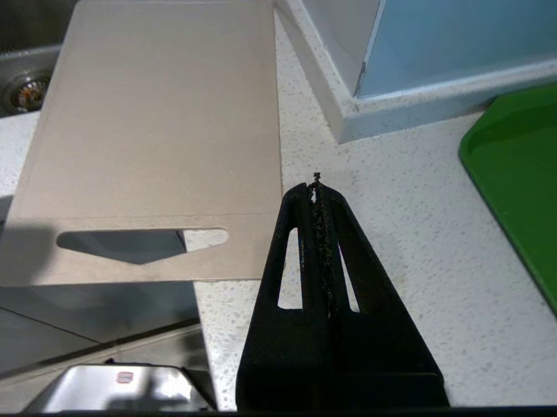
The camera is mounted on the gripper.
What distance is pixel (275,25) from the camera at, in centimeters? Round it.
~47 centimeters.
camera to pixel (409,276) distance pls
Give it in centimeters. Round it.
~32 centimeters.
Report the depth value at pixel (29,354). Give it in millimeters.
~868 millimeters.
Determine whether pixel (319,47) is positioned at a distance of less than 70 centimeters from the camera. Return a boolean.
True
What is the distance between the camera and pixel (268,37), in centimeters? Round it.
~45 centimeters.
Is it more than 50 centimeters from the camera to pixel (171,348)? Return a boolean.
True
